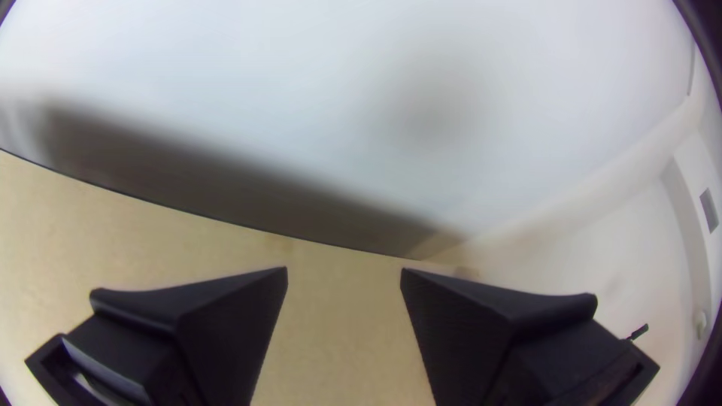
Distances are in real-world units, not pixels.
The estimated distance from the spot at (529, 103) to the spot at (308, 165) is 45.7 cm.
The estimated distance from the spot at (310, 86) to the spot at (416, 277) is 33.6 cm.
The estimated distance from the spot at (277, 343) to the spot at (302, 243) is 14.0 cm.
The spot at (416, 277) lies at roughly 9.1 cm from the camera.
In this image, the depth of the spot at (529, 103) is roughly 36.7 cm.
Between the spot at (308, 165) and the spot at (310, 86), the more distant from the lens is the spot at (308, 165).
From the camera's viewpoint, the closer of the spot at (302, 243) and the spot at (277, 343) is the spot at (277, 343).
